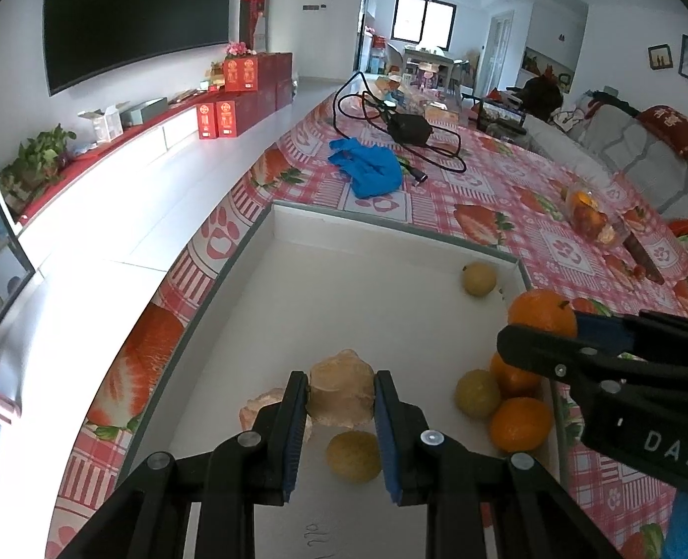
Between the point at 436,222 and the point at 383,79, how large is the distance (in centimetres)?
97.3

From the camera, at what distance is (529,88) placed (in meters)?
2.014

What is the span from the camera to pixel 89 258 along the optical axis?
961 mm

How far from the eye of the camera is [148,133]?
1353 mm

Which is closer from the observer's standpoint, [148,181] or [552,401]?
[552,401]

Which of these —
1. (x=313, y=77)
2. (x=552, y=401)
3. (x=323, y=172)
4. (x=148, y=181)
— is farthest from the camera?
(x=313, y=77)

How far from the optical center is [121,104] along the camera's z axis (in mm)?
1263

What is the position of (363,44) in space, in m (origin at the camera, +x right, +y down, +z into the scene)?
(0.347, -4.037, 4.077)

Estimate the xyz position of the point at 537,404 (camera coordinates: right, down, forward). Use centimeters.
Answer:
(10.5, 6.5, 13.0)

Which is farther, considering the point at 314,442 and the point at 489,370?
the point at 489,370

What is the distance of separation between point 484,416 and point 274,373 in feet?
0.404

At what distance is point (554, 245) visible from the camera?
0.313 metres

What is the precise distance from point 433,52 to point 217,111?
4906 mm

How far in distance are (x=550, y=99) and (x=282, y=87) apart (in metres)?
2.478

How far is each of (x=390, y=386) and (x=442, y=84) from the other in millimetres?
6057

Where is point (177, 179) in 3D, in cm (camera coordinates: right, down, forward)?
(-89.6, -56.0, 142.4)

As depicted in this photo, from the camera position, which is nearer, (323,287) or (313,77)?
(323,287)

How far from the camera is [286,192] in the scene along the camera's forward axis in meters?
0.305

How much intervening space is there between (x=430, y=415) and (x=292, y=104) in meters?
3.168

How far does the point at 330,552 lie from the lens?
0.097 metres

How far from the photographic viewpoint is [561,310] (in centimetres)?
11.3

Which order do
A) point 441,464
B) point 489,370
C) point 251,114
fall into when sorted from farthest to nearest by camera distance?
point 251,114, point 489,370, point 441,464

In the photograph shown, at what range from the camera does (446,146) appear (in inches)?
19.79
